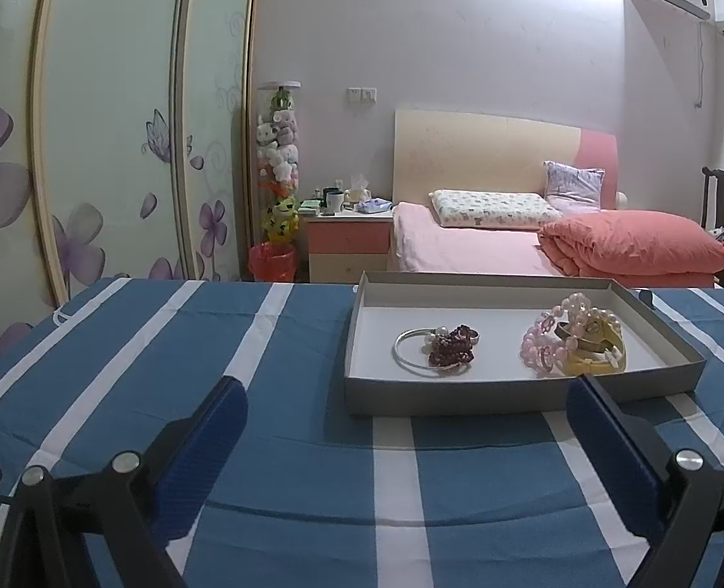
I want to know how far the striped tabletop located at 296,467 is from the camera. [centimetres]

Depth: 23.7 cm.

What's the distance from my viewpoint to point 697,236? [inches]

Roughly 42.1 in from the viewpoint.

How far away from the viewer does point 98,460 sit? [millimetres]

I'd estimate 218 mm.

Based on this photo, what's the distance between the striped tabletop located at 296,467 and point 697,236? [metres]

Estimated: 1.596 m.

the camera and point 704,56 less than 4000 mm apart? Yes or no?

Yes

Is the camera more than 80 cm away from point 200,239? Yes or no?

Yes

